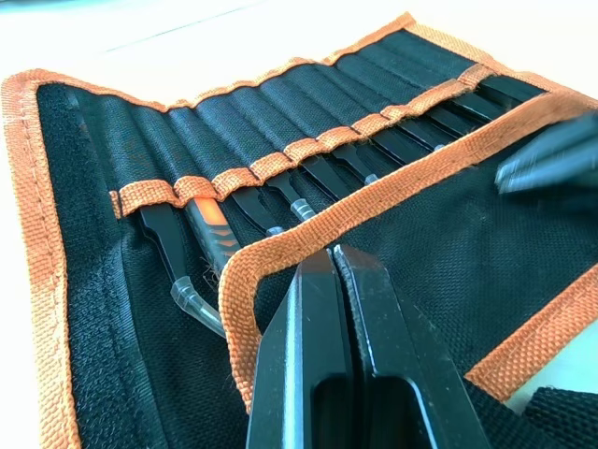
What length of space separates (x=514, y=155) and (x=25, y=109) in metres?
0.17

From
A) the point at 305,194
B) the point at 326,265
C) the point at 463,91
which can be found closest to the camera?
the point at 326,265

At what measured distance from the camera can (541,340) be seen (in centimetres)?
9.4

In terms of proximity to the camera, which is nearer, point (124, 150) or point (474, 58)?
point (124, 150)

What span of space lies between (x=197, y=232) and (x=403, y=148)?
0.08m

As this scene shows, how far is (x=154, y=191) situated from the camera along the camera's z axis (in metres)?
0.11

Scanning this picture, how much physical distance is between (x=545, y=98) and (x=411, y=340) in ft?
0.44

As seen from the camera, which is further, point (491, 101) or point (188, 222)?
point (491, 101)

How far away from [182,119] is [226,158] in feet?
0.11

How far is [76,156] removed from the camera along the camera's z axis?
117mm

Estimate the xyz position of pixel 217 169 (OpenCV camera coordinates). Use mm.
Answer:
(-28, -19, 128)

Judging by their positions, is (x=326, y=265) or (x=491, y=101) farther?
(x=491, y=101)

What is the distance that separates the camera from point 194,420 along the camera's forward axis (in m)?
0.08

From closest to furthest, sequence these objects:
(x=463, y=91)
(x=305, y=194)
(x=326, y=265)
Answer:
(x=326, y=265) → (x=305, y=194) → (x=463, y=91)

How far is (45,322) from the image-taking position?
85 millimetres

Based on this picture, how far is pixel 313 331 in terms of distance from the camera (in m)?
0.06

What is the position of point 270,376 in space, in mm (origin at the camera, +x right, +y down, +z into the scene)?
(-5, 25, 60)

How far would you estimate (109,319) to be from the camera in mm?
87

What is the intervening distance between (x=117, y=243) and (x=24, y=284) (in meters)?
0.02

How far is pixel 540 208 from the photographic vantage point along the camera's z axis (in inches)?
4.74

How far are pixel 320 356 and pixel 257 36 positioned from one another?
20.1 centimetres

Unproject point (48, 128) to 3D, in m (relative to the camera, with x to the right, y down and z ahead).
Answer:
(-0.082, -0.031, 0.120)

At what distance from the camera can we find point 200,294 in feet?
0.31
